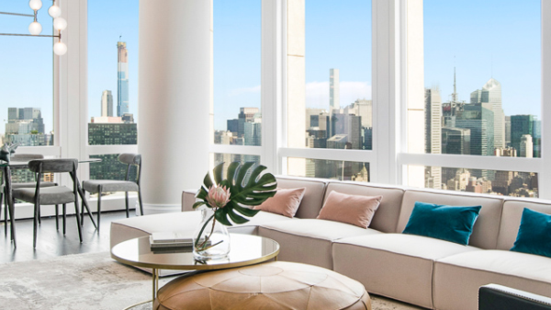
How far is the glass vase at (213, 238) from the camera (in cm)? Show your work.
Edge pixels: (211, 215), (211, 259)
Real size ≈ 25.0 cm
Size in the image = 259 - 215 = 44 px
Focal length ≈ 640 px
Distance = focal length * real size / size in the image = 640 * 25.0 / 44 = 363.6 cm
